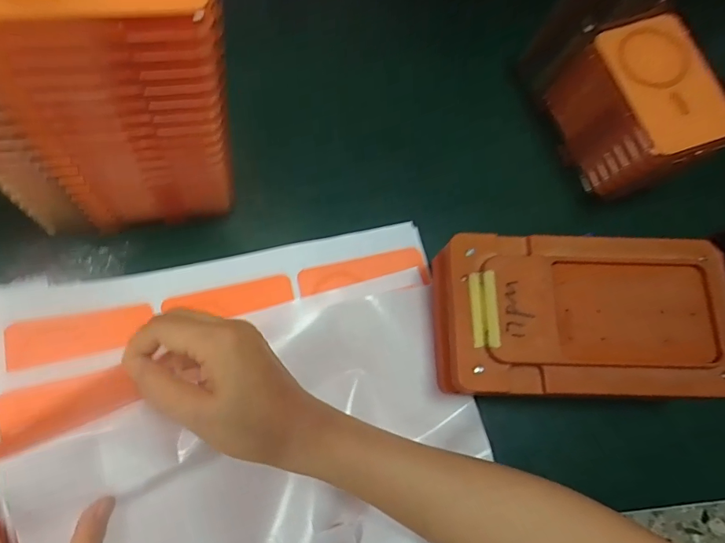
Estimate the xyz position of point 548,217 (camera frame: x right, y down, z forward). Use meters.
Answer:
(0.181, -0.051, 0.487)

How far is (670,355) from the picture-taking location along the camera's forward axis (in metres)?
0.343

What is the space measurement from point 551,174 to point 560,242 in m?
0.139

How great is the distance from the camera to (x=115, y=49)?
0.685ft

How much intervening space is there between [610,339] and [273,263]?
11.03 inches

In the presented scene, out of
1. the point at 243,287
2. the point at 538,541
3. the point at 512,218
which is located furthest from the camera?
the point at 512,218

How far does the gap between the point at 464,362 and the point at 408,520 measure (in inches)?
4.33

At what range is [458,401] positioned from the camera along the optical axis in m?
0.343

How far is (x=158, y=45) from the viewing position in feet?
0.700

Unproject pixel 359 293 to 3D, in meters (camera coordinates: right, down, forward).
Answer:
(-0.005, 0.020, 0.372)

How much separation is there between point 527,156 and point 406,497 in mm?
357

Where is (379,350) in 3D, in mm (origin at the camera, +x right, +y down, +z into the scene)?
(11, 65, 356)

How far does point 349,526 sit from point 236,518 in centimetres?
8.5

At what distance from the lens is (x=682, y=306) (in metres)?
0.346

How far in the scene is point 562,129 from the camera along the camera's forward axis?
443 mm

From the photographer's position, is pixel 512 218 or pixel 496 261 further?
pixel 512 218

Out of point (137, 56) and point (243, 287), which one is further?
point (243, 287)

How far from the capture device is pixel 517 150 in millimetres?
490

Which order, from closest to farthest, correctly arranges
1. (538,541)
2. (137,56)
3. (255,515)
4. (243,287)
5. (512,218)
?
1. (137,56)
2. (538,541)
3. (255,515)
4. (243,287)
5. (512,218)

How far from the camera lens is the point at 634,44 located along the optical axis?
40.0 centimetres

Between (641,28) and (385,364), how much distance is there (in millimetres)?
330

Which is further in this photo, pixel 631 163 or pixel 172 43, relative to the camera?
pixel 631 163

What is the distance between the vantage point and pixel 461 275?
33.7 cm
